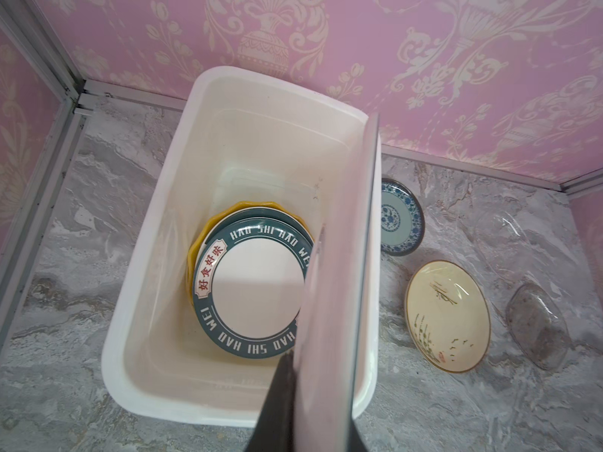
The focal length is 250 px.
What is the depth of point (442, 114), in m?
0.497
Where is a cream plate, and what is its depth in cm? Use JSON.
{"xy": [446, 306], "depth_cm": 48.5}
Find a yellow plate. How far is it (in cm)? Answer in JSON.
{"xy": [242, 204], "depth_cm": 37.7}
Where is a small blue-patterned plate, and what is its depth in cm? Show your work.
Location: (403, 219)
Endpoints: (402, 185), (402, 255)
Span in the image = 255 - 185 = 70 px
Physical span ≈ 13.8 cm
Distance = focal length * physical span / span in the image = 250 * 13.8 / 70 = 49.3 cm
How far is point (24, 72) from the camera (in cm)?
37.6
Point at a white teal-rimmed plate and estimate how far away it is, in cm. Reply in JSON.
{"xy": [247, 289], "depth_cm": 34.9}
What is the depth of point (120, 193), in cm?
39.3
